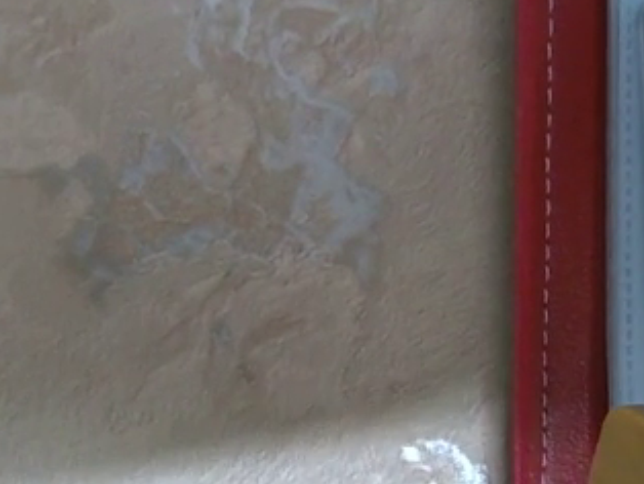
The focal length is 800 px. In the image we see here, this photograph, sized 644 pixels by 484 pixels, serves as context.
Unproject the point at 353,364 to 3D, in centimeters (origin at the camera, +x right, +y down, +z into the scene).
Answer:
(0.4, 1.7, 11.5)

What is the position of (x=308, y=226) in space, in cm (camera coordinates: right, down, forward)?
(-0.2, -0.2, 10.9)

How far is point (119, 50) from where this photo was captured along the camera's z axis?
3.80 inches

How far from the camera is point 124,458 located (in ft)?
0.352

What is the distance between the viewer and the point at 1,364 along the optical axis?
3.92 inches

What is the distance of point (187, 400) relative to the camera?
109 mm

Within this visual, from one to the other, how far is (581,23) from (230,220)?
0.052m

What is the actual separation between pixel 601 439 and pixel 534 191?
31 mm

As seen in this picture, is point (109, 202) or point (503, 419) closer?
point (109, 202)

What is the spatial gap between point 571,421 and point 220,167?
60 millimetres

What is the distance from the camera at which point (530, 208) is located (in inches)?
4.41

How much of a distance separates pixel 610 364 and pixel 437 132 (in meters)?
0.039

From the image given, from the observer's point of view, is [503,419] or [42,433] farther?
[503,419]

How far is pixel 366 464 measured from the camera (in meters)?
0.119

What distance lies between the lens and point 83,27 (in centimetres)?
9.4

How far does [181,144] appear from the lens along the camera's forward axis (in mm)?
101

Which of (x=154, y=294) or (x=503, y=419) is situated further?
(x=503, y=419)

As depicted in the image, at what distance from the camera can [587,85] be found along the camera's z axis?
0.356ft

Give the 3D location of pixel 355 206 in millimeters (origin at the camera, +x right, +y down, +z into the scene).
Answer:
(4, -5, 111)

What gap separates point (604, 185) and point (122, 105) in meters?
0.064
